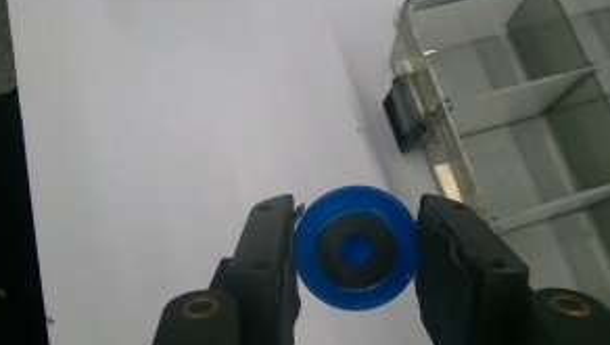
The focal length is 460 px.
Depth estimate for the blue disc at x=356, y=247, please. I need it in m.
0.087 metres
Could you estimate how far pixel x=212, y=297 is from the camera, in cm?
6.9 centimetres
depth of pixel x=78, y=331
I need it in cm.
18.6 centimetres
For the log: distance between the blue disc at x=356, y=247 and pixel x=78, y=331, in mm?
153 millimetres
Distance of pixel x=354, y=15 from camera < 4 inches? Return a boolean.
false
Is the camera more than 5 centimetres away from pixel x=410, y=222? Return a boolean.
true
